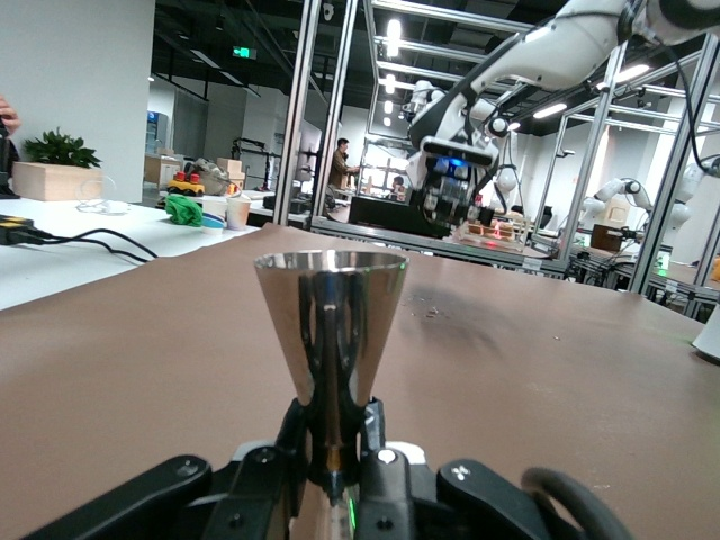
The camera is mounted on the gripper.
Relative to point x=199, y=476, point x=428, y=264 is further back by 110.3 centimetres.
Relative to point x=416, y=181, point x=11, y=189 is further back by 45.6 centimetres.
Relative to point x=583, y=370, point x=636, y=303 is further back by 62.1 centimetres.
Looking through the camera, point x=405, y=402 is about 40.1 centimetres away.
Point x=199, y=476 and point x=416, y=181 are 66.1 centimetres apart.
